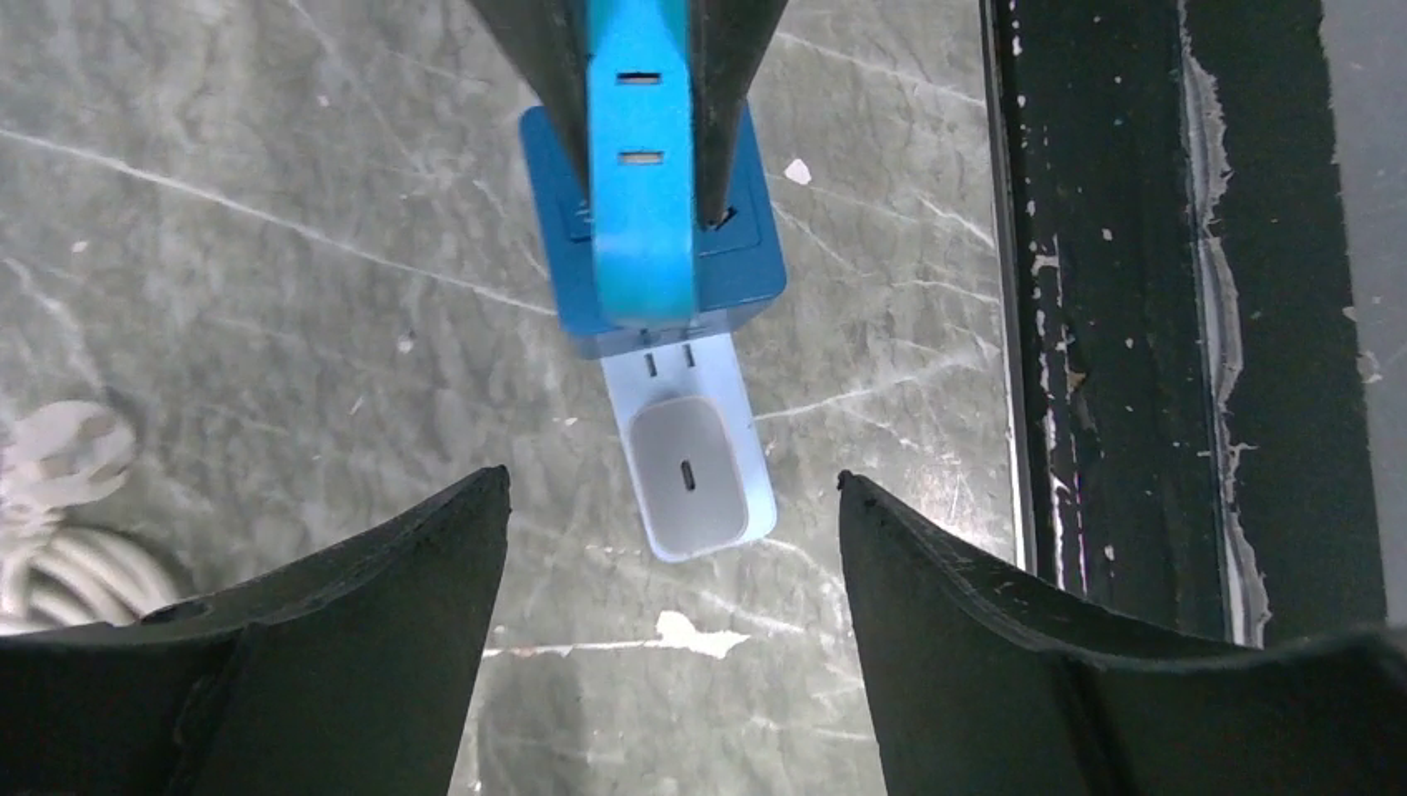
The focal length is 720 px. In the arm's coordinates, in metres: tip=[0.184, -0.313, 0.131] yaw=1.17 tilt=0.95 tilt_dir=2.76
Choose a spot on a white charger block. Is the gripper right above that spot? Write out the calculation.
White charger block: at (676, 388)
Where the gripper would land: (690, 472)
Offset right in the picture: about -0.005 m
Offset up in the picture: about 0.027 m
Picture right, in the arm's axes = (cos(yaw), sin(yaw)) = (cos(1.17), sin(1.17)) = (0.390, 0.921)
Picture up, in the arm's axes = (-sin(yaw), cos(yaw)) = (-0.921, 0.390)
Move = offset right * picture right + offset up * picture up = -0.005 * (0.390, 0.921) + 0.027 * (-0.921, 0.390) = (-0.027, 0.006) m
New position = tip + move = (0.184, -0.313) + (-0.027, 0.006) = (0.157, -0.307) m
Length of the move = sqrt((-0.027)^2 + 0.006^2) = 0.028 m
Lined up (within 0.02 m)? 0.028 >= 0.02, so no
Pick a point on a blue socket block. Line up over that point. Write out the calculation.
Blue socket block: at (740, 272)
Where the gripper would land: (690, 472)
Offset right in the picture: about 0.015 m
Offset up in the picture: about 0.052 m
Picture right, in the arm's axes = (cos(yaw), sin(yaw)) = (cos(1.17), sin(1.17)) = (0.390, 0.921)
Picture up, in the arm's axes = (-sin(yaw), cos(yaw)) = (-0.921, 0.390)
Move = offset right * picture right + offset up * picture up = 0.015 * (0.390, 0.921) + 0.052 * (-0.921, 0.390) = (-0.042, 0.034) m
New position = tip + move = (0.184, -0.313) + (-0.042, 0.034) = (0.142, -0.279) m
Length of the move = sqrt((-0.042)^2 + 0.034^2) = 0.054 m
Already lined up (within 0.02 m)? 0.054 >= 0.02, so no
